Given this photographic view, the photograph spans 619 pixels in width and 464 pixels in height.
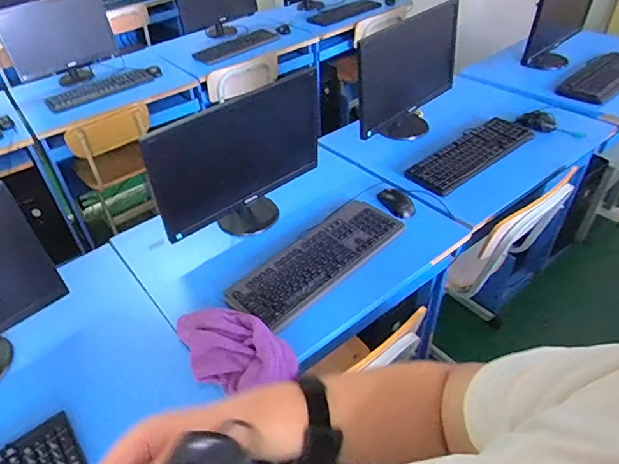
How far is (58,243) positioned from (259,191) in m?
1.292

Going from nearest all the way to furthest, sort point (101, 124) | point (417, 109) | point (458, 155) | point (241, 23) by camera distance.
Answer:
point (458, 155) < point (417, 109) < point (101, 124) < point (241, 23)

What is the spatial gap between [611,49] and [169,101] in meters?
1.830

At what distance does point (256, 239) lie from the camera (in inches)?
45.28

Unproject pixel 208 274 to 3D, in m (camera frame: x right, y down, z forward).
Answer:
(-0.246, 0.103, 1.074)

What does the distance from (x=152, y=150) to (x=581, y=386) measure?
2.634 feet

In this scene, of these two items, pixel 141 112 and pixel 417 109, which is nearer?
pixel 417 109

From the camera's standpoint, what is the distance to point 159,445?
0.333 metres

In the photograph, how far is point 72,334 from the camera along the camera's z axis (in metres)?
0.930

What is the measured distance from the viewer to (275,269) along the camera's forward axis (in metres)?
1.009

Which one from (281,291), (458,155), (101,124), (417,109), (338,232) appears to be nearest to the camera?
(281,291)

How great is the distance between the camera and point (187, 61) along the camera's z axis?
215.1 centimetres

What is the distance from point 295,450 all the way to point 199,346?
493 mm

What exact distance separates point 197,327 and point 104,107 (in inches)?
57.69

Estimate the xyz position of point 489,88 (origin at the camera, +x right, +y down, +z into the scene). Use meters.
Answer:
(0.648, -0.518, 1.679)

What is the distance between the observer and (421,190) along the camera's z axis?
1256 mm

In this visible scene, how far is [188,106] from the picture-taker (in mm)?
2044

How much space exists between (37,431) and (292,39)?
2198 millimetres

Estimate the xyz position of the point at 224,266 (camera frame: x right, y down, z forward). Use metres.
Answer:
(-0.211, 0.085, 1.098)

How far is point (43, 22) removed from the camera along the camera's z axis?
1.849 meters

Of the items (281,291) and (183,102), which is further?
(183,102)

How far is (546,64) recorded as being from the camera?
189.9 centimetres

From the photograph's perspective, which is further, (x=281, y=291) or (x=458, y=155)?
(x=458, y=155)
